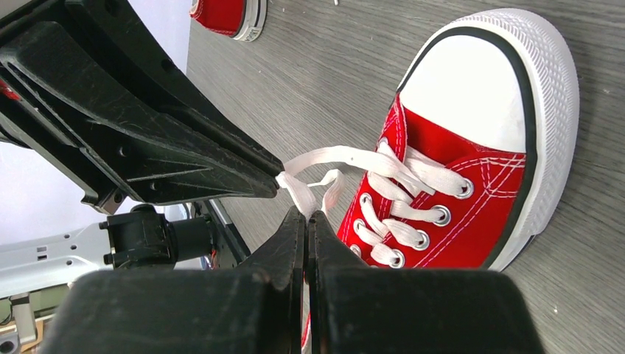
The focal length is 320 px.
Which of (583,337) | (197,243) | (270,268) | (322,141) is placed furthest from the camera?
(197,243)

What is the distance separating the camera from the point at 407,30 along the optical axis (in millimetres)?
205

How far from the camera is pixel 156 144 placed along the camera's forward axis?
5.72 inches

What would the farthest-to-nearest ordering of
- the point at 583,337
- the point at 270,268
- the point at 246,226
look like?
the point at 246,226 > the point at 583,337 > the point at 270,268

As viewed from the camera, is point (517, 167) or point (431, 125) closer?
point (517, 167)

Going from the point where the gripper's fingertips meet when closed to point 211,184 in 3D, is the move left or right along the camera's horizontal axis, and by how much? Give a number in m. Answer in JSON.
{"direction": "left", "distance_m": 0.055}

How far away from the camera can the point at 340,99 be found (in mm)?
260

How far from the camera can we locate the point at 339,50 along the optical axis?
256 millimetres

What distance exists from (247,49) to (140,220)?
0.883ft

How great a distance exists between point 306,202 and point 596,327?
0.141m

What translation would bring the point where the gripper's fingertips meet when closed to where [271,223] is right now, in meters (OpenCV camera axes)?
(-0.047, 0.037, 0.224)

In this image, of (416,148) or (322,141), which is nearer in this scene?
(416,148)

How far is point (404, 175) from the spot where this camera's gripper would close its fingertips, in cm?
5.2

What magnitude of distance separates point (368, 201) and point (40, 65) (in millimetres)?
154

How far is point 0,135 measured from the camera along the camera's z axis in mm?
168

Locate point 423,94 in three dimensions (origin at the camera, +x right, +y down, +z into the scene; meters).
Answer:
(0.052, -0.040, 0.150)

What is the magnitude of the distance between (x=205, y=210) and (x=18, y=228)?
0.419m

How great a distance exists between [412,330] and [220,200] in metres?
0.496

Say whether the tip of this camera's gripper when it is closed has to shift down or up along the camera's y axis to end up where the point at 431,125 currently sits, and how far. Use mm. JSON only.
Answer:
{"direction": "up", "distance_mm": 42}

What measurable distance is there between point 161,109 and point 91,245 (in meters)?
0.328

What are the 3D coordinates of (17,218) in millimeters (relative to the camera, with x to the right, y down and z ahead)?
(-576, 79, 612)

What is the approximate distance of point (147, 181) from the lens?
7.11 inches

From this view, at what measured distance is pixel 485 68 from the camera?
4.99 inches

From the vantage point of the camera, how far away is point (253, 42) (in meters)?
0.368

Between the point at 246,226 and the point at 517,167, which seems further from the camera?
the point at 246,226

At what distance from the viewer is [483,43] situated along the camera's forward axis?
0.412ft

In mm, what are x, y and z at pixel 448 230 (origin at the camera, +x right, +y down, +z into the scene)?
(62, 24, 147)
